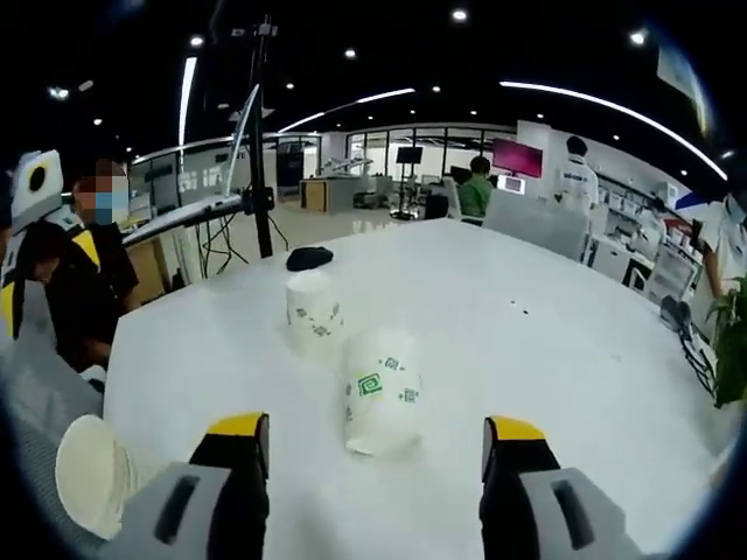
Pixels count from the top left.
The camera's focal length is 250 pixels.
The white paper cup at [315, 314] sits 0.237 m from the camera.
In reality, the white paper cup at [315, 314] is 0.056 m wide.
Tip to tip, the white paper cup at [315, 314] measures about 0.094 m.
